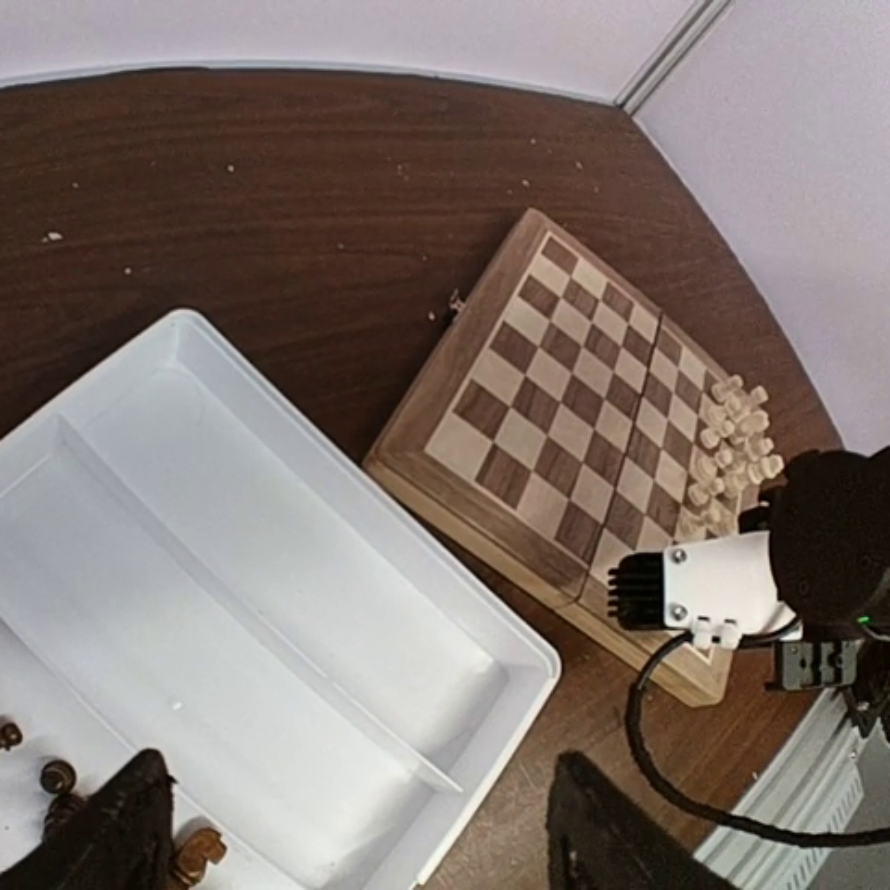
For the fingertips to be even with the white tray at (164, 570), the arm must advance 18 cm.
Aligning the TCP with the white tray requires a shift to the left.
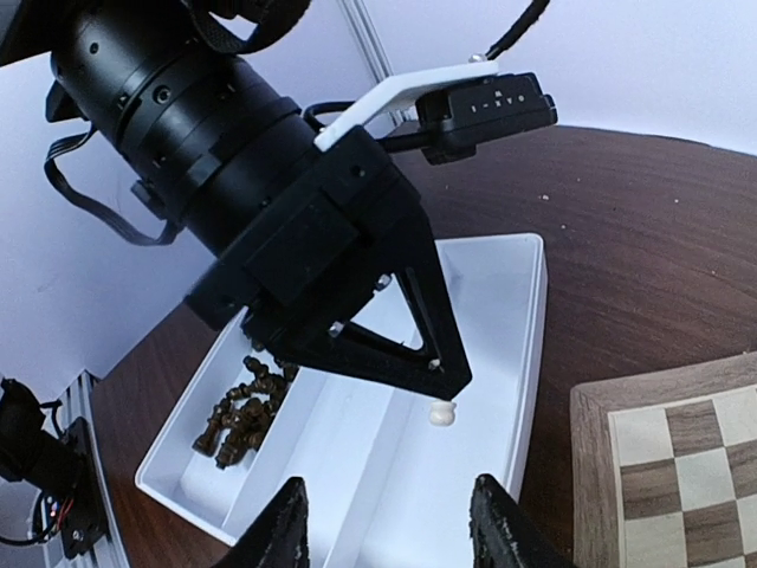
For the fingertips to be even with the white tray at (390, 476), the arm must advance 10 cm.
Aligning the TCP with the white pawn requires a shift to the right.
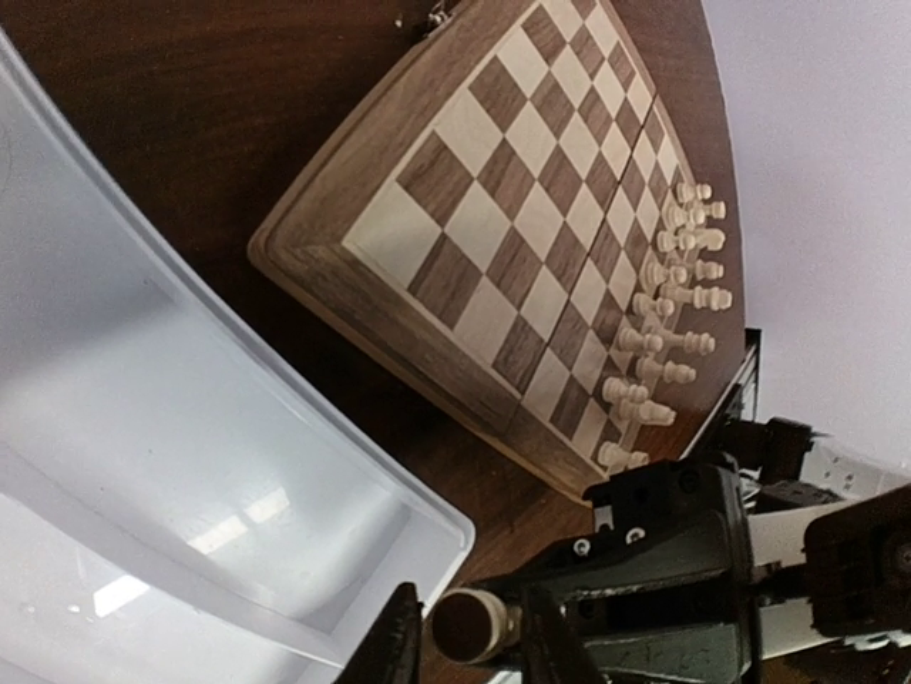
For the fingertips to be even with the white tray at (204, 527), the arm must advance 5 cm.
Aligning the TCP with the white tray requires a shift to the left.
